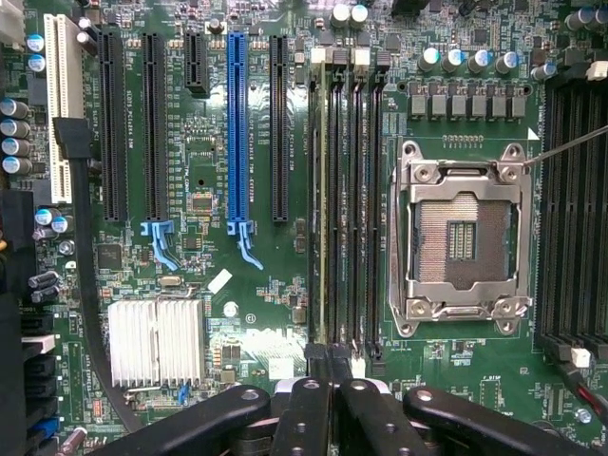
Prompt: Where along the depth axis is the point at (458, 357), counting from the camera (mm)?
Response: The camera is 203 millimeters from the point at (458, 357).

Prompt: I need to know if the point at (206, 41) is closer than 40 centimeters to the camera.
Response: yes

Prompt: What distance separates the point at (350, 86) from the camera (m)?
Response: Looks like 0.186 meters.

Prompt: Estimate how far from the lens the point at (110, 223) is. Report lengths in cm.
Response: I'd estimate 19.0 centimeters.

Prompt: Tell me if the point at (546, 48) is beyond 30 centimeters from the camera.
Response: no

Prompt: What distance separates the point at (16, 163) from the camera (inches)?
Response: Roughly 7.0 inches.

